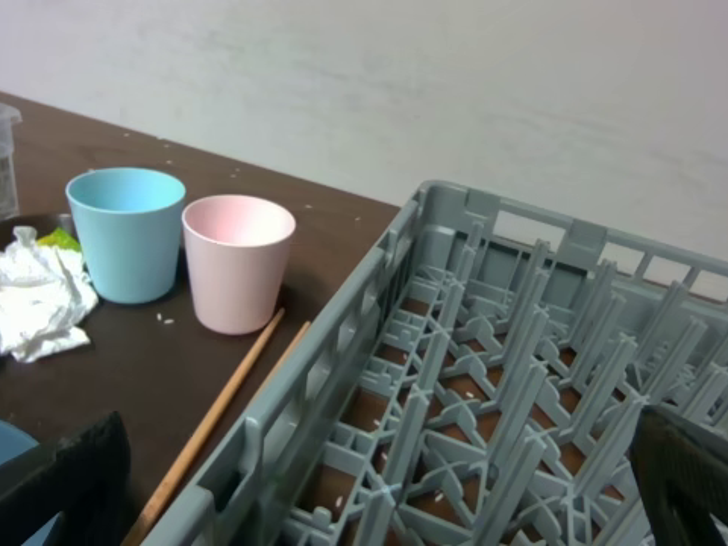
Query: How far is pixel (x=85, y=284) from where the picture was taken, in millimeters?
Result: 364
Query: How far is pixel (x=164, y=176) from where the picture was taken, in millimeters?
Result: 375
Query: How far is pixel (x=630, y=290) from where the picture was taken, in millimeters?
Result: 415
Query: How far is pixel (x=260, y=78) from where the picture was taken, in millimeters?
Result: 612
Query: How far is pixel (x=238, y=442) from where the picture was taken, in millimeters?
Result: 177
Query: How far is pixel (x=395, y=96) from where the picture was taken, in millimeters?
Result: 572
